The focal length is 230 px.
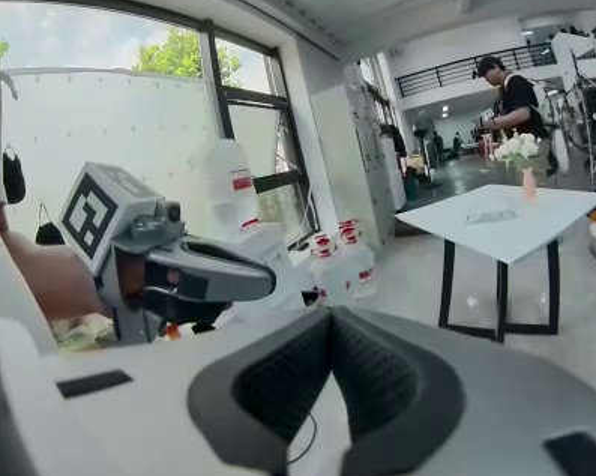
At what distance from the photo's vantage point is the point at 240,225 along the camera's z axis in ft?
3.91

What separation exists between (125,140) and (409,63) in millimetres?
7733

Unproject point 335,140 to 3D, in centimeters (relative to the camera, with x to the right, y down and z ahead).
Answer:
(36.8, -98.0, 210.9)

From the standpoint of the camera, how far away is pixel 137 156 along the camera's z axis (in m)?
1.23

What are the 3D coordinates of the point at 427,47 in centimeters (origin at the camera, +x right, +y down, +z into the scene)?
(385.8, -572.4, 464.1)

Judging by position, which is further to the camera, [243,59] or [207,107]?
[243,59]

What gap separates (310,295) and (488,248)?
4.404 ft

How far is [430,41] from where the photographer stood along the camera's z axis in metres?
4.49

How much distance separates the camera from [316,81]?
221.9 centimetres

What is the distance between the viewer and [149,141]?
127.1 cm

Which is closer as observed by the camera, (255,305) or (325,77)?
(255,305)

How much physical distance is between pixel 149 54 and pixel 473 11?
370.4cm

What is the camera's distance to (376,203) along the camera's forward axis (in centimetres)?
223.6

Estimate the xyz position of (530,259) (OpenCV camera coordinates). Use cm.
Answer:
(187.8, 27.5, 131.8)

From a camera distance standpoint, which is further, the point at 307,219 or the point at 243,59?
the point at 307,219

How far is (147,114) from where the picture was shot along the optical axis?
4.059 feet

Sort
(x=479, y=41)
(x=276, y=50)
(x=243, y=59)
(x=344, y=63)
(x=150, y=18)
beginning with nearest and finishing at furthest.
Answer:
1. (x=150, y=18)
2. (x=243, y=59)
3. (x=276, y=50)
4. (x=344, y=63)
5. (x=479, y=41)

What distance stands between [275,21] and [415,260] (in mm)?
2802

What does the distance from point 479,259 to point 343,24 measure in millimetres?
3213

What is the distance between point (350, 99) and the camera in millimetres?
1916

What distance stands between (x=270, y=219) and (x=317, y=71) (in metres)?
1.88

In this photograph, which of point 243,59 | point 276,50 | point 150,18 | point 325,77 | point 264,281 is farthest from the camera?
point 325,77

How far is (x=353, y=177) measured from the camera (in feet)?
7.08
